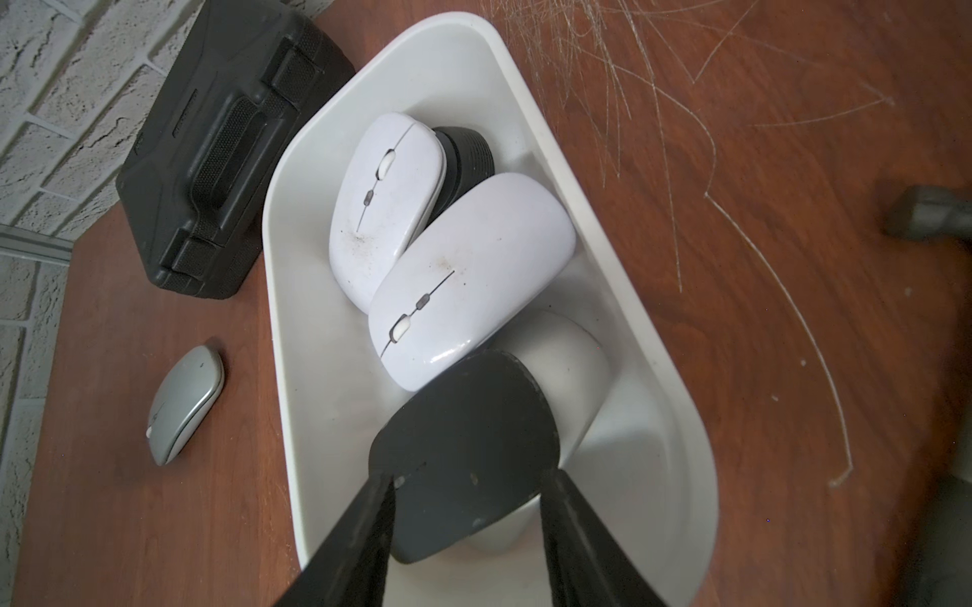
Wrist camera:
the dark mouse at <462, 436> distance from viewpoint: 13.1 cm
the dark mouse at <462, 436> side-to-side offset: 0.3 cm to the left
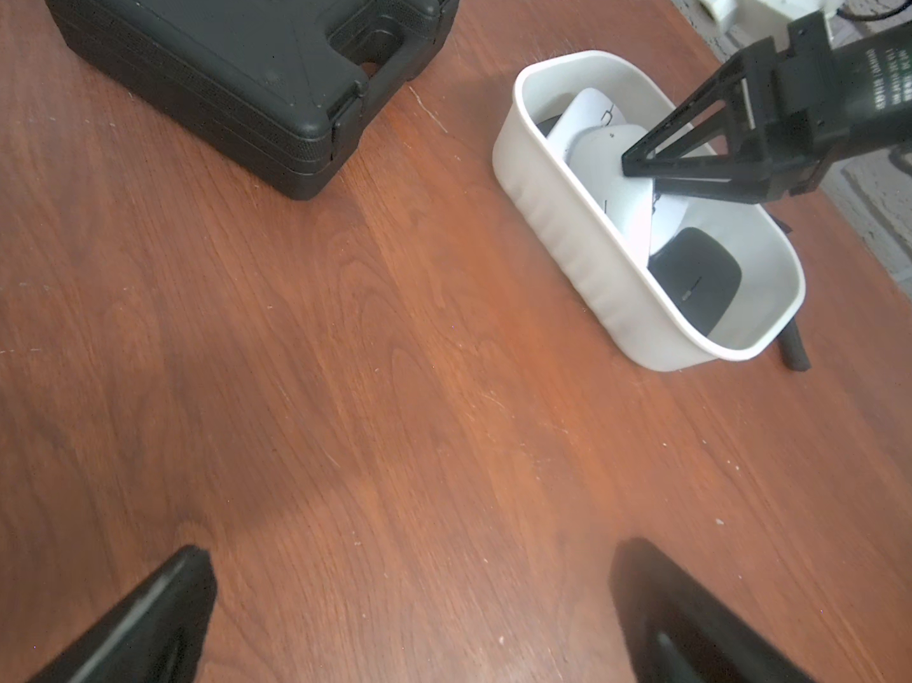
the black case at <187, 20> distance from viewpoint: 23.9 cm
the black case at <187, 20> side-to-side offset: 12.9 cm to the left
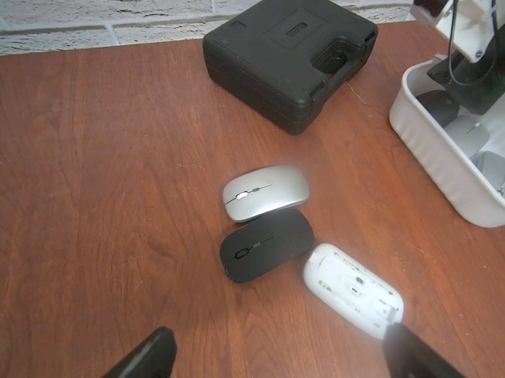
the upturned white plastic mouse at <351, 290> distance from viewpoint: 23.6 cm
the upturned white plastic mouse at <351, 290> side-to-side offset: 7.3 cm to the right
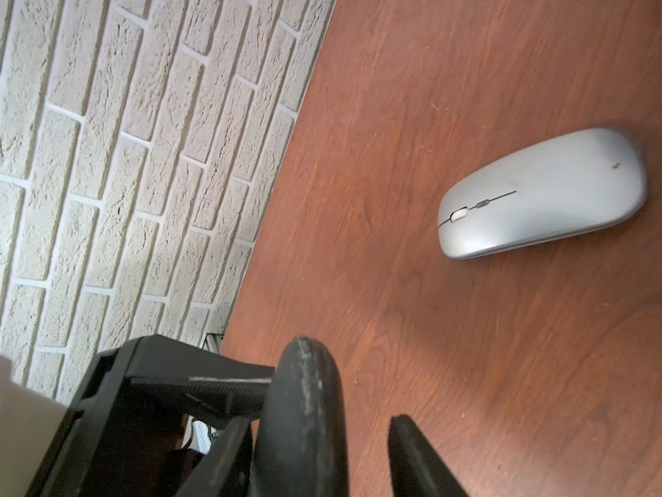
the grey mouse at <544, 195> distance from viewpoint: 18.9 cm
the grey mouse at <544, 195> side-to-side offset: 13.9 cm to the right
